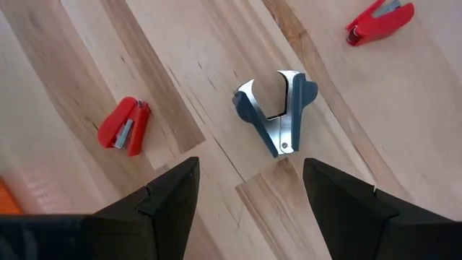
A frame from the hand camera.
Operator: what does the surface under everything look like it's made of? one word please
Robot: wood
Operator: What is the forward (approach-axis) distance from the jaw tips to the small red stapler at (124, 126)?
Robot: ~5.6cm
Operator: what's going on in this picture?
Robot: a black two-fingered gripper is over a wooden surface with a dark blue and silver staple remover and two small red staplers on it, plus a bit of something orange at the left edge.
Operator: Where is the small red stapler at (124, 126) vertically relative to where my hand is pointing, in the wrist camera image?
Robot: Up: 0.4cm
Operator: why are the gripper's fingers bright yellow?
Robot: they aren't yellow, the gripper's fingers are black.
